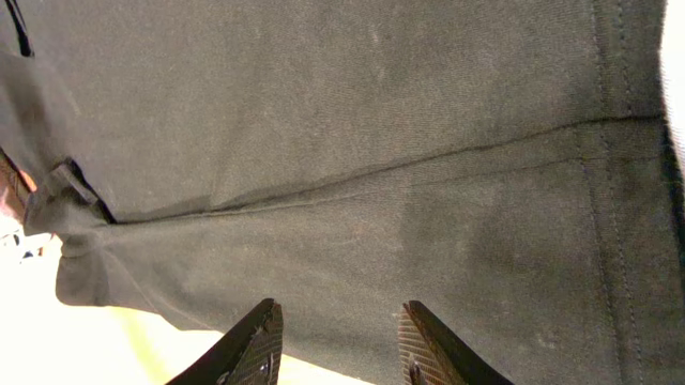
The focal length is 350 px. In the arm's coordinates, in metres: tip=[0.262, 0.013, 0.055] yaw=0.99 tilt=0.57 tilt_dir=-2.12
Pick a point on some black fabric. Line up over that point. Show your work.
Black fabric: pixel (350, 158)
Going straight down, the gripper lands at: (424, 217)
Error right in the image ≈ -0.037 m
Error up in the image ≈ 0.018 m
Image right, in the arm's axes = (cos(yaw), sin(yaw)) = (cos(0.99), sin(0.99)) = (0.549, 0.836)
Image up, in the arm's axes = (-sin(yaw), cos(yaw)) = (-0.836, 0.549)
Move = error right × image right + error up × image up = -0.037 × (0.549, 0.836) + 0.018 × (-0.836, 0.549) = (-0.035, -0.021) m
Goal = tip + move = (0.262, 0.013) + (-0.035, -0.021) = (0.227, -0.008) m
Length of the move = √((-0.035)² + (-0.021)²) = 0.041 m
Lined up before the move (within 0.02 m)? 0.041 ≥ 0.02, so no
